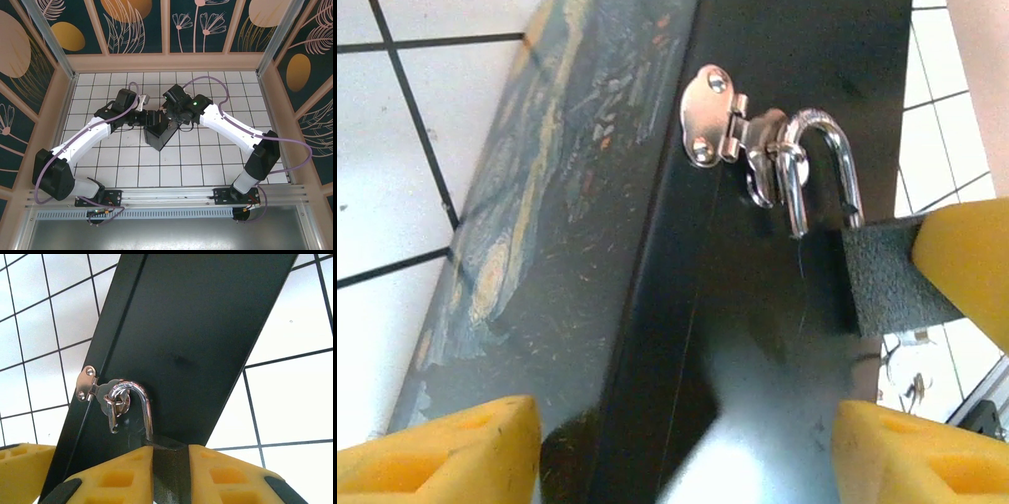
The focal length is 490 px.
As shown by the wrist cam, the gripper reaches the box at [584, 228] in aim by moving up.
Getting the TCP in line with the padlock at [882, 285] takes 47 millimetres to the right and 10 millimetres up.
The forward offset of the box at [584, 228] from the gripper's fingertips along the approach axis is 36 millimetres.
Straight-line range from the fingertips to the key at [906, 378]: 417 millimetres.
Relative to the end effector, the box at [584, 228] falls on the left.
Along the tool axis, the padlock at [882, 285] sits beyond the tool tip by 34 millimetres.
